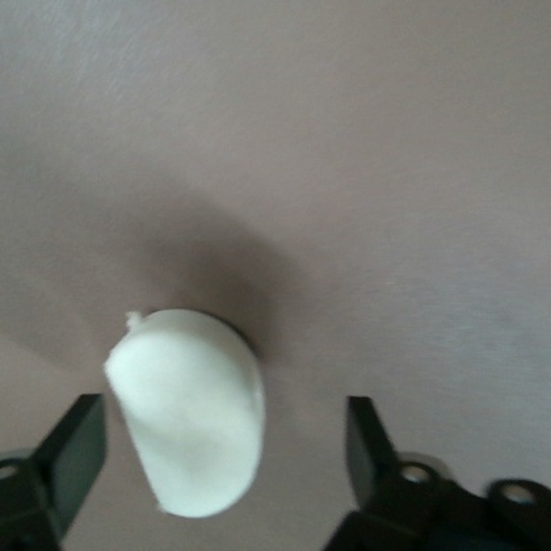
Longest visible extent of the bun, in cm? Just the number.
6.8

What width must the gripper clear to close on the bun, in cm? Just the number.
4.7

please estimate depth for the bun
(in cm) Just the number.
15.8

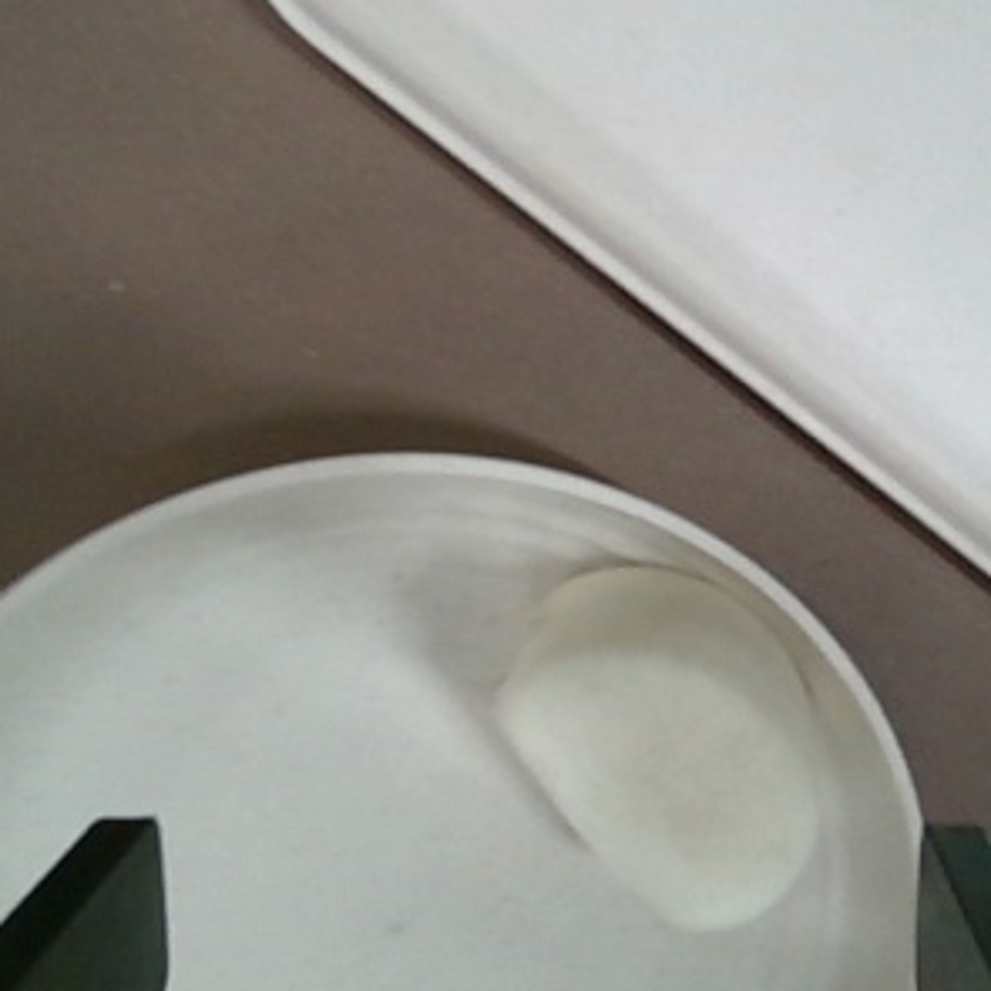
What width must the gripper clear to close on the pale half-moon bun, in cm? Just the number.
6.4

please estimate depth for the plate
(in cm) Just the number.
23.5

